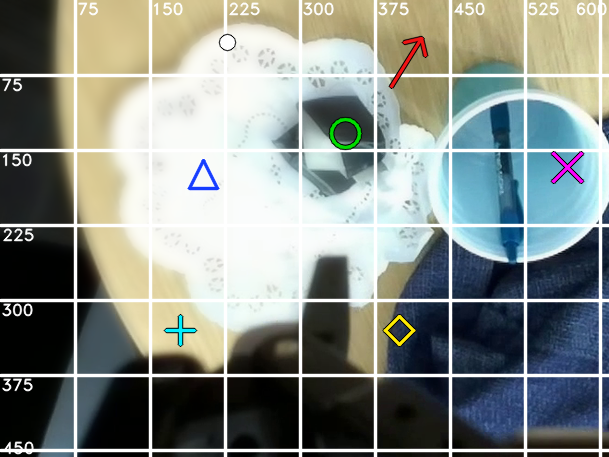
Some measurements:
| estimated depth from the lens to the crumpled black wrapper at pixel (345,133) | 42.2 cm. |
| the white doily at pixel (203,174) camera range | 46.9 cm. |
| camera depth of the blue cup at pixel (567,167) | 37.7 cm. |
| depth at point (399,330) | 48.0 cm. |
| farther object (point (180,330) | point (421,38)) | Point (180,330). |
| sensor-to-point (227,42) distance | 43.7 cm. |
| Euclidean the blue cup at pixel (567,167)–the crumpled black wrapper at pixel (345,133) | 13.7 cm. |
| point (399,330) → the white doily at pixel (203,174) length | 17.3 cm. |
